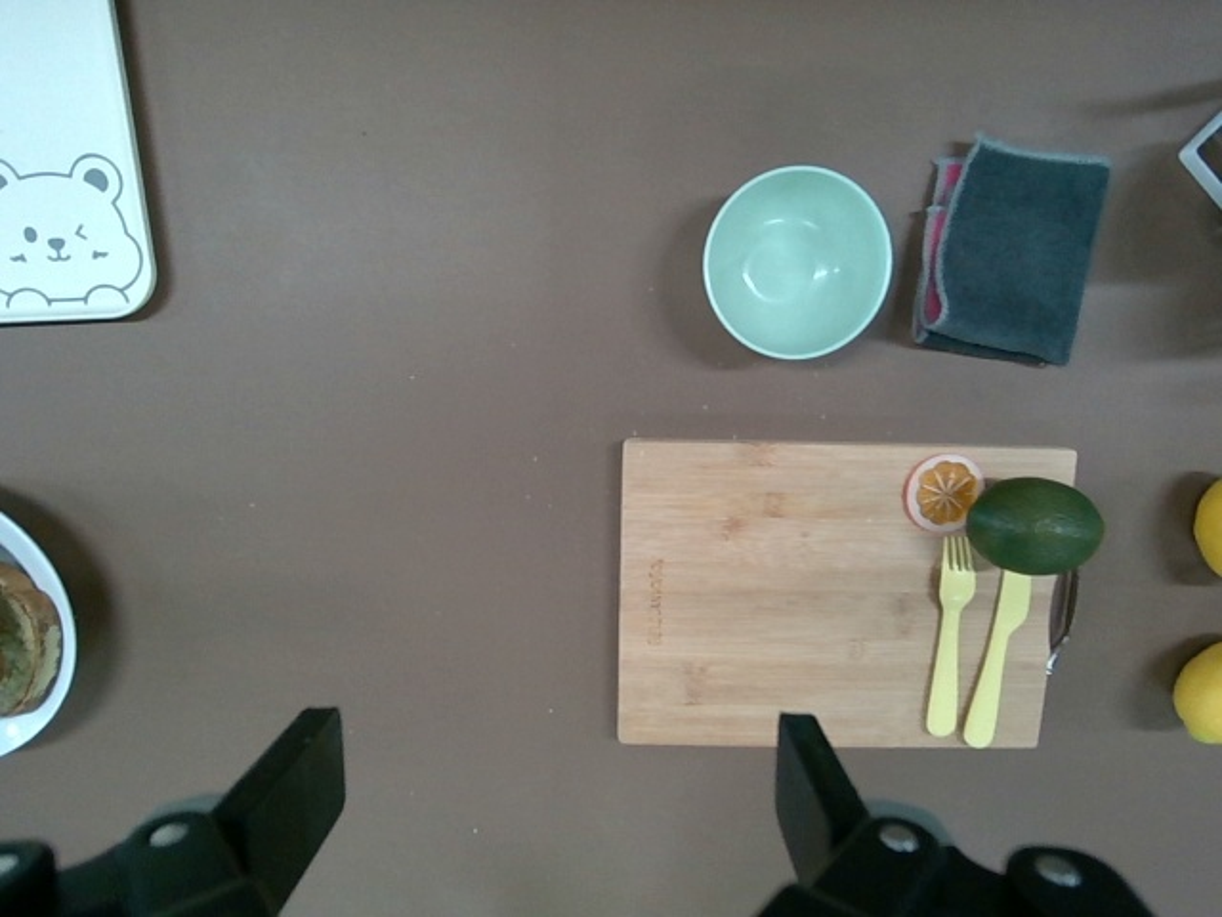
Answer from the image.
The bowl located at x=799, y=239 less wide than 2 inches? Write 1 for yes and 0 for no. 0
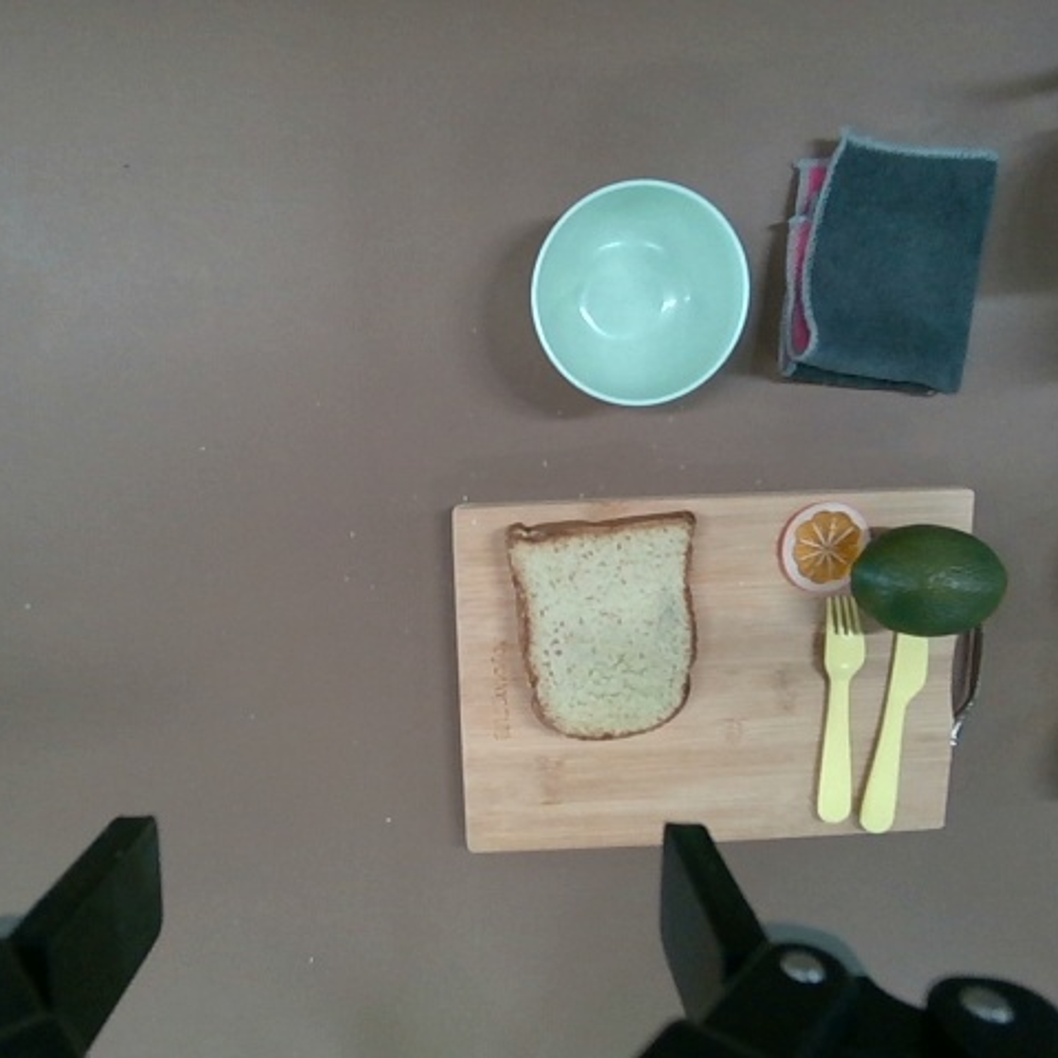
The bread located at x=598, y=585 less wide than 2.8 inches? Write 1 for yes and 0 for no. 0
